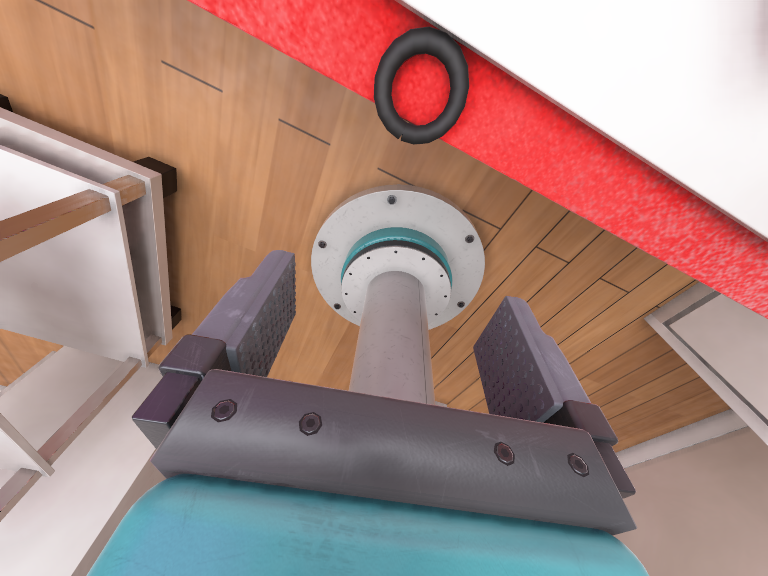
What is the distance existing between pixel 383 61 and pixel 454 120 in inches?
2.22

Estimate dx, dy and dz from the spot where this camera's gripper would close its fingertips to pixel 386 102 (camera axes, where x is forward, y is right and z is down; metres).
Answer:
(0.046, -0.003, -0.129)

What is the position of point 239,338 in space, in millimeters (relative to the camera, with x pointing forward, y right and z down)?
(78, -42, 15)

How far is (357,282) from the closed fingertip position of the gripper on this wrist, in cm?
63.9

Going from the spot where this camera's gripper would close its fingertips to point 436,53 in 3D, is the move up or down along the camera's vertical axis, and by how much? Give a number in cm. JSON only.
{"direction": "up", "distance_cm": 14.8}

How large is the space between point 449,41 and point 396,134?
0.056 m

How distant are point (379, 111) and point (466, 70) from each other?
0.189ft

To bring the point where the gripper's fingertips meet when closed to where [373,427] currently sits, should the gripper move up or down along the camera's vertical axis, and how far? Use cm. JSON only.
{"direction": "down", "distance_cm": 2.2}

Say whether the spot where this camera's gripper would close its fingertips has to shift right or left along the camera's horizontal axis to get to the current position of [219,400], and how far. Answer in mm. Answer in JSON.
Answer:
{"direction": "left", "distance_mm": 40}

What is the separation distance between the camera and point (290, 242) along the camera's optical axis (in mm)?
859

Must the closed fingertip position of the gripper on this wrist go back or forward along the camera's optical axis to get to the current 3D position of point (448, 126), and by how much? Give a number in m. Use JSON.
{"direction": "forward", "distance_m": 0.053}

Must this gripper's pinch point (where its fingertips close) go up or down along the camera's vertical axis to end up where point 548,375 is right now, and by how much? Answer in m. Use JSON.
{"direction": "down", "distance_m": 0.021}

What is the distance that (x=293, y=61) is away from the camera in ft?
1.911

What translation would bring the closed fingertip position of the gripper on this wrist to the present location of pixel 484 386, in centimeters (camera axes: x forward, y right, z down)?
(-0.6, 4.1, 3.7)

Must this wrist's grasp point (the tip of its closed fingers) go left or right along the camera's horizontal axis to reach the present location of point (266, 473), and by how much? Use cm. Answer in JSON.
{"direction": "left", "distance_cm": 2.6}

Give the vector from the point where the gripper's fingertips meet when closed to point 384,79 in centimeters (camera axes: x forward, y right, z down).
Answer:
(3.9, -0.5, -13.8)

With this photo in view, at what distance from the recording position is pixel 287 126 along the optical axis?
0.659 m

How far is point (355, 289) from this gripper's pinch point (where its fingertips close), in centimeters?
65.6

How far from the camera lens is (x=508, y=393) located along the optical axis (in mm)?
106

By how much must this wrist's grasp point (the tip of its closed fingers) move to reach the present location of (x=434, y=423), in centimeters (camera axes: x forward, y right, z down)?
(-6.8, 0.7, 2.3)
